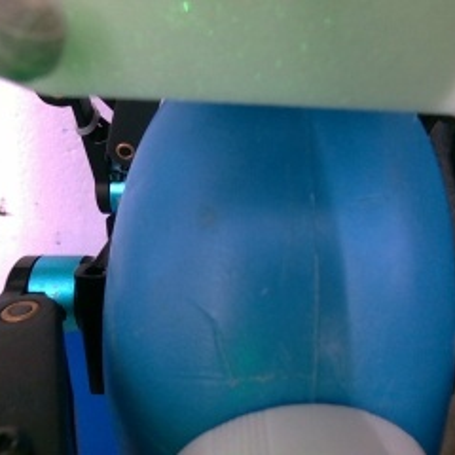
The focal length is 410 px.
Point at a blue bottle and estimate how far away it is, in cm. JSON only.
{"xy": [281, 298], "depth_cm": 6.0}
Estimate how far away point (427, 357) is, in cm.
6.3
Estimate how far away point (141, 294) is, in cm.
6.6
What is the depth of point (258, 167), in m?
0.064
